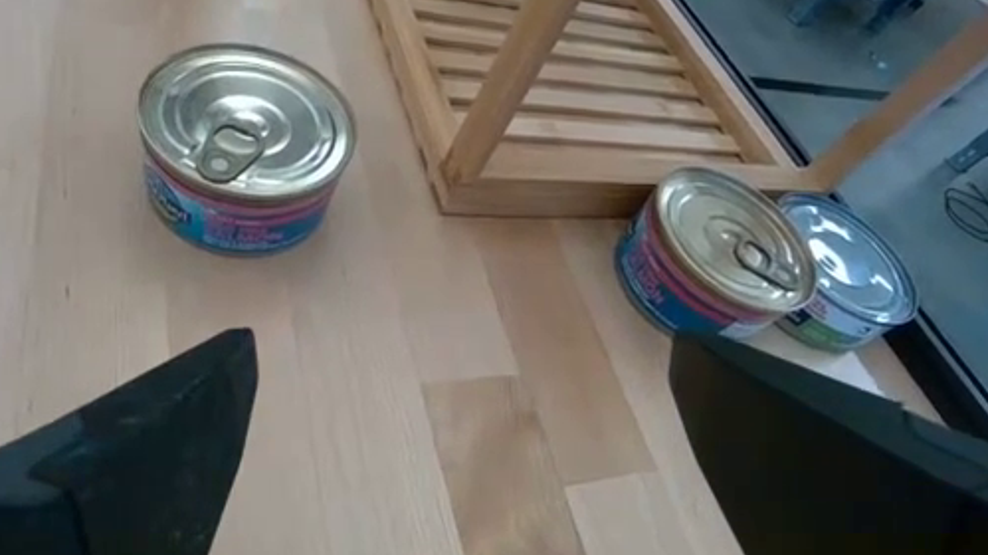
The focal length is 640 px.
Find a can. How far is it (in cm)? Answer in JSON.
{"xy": [246, 123], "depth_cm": 25.3}
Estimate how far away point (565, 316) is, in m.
0.295
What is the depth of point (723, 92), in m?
0.435
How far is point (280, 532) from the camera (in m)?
0.203
